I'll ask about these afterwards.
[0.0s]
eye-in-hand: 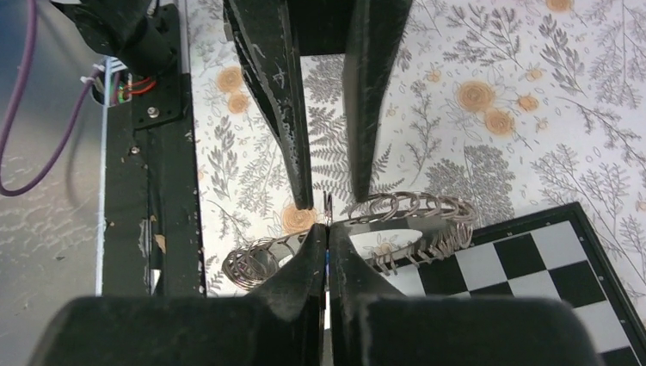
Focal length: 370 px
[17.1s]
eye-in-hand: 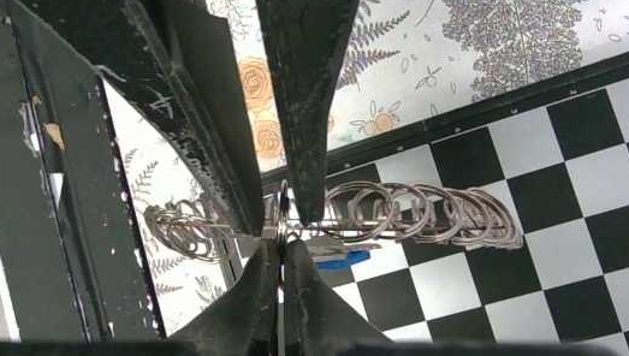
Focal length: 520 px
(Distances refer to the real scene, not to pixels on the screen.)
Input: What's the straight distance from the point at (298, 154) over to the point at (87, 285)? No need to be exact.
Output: 343mm
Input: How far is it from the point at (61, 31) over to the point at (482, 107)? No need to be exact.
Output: 290mm
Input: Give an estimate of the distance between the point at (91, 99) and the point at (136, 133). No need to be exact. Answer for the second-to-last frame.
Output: 105mm
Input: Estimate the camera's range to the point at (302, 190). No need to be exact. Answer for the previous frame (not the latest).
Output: 146mm
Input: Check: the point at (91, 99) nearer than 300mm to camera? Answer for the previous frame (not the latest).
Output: no
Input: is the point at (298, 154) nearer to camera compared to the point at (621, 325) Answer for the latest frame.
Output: yes
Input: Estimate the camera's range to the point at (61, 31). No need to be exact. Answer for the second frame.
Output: 82mm
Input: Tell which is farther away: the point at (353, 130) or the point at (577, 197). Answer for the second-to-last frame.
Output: the point at (577, 197)
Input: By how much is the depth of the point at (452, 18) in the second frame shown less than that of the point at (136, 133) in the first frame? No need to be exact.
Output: 133mm
